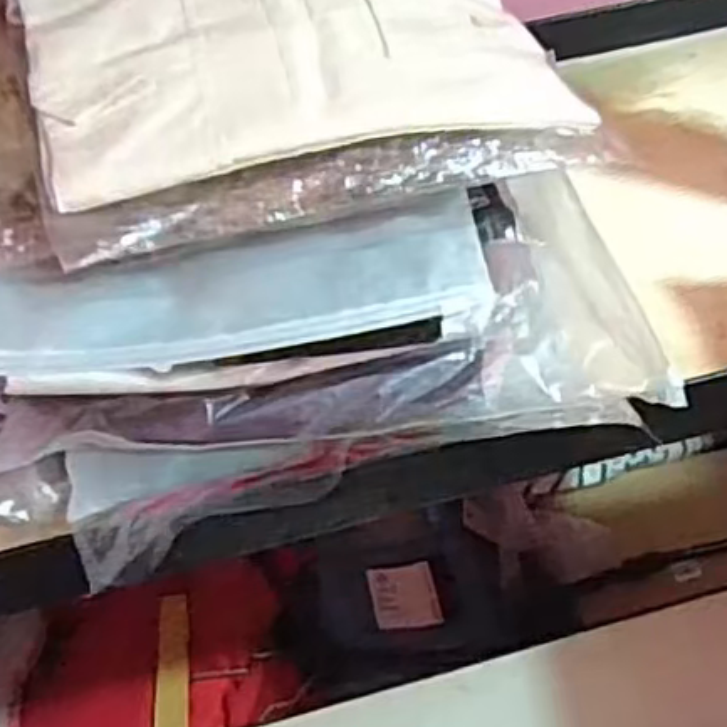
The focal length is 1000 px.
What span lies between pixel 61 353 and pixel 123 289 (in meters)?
0.040

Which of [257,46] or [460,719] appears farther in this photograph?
[460,719]

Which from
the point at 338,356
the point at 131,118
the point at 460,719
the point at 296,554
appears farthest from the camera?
the point at 296,554

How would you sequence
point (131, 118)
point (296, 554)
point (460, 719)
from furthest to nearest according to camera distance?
point (296, 554) → point (460, 719) → point (131, 118)

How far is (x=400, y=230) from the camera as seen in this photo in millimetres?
455

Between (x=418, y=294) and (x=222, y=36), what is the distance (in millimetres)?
149

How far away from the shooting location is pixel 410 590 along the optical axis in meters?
1.154

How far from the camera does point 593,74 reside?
74.8 cm

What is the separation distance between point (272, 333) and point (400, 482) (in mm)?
755

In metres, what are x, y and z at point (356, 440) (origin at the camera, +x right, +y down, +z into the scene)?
(-0.003, 0.039, 0.502)

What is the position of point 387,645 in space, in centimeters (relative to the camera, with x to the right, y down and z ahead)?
(2.7, 31.9, 113.4)

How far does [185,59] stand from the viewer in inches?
17.67

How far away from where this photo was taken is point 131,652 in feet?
3.680

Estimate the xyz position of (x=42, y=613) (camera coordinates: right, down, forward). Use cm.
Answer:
(-34.1, 26.6, 108.2)

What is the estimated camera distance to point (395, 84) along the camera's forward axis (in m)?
0.442

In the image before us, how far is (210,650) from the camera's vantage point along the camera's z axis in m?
1.087

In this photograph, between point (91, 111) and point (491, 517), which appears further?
point (491, 517)

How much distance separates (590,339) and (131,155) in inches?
9.94

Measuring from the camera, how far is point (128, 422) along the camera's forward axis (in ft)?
1.625

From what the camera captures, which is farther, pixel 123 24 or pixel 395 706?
pixel 395 706

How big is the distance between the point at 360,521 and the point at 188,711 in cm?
27.4

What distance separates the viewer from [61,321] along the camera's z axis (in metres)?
0.428

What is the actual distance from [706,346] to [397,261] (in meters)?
0.229
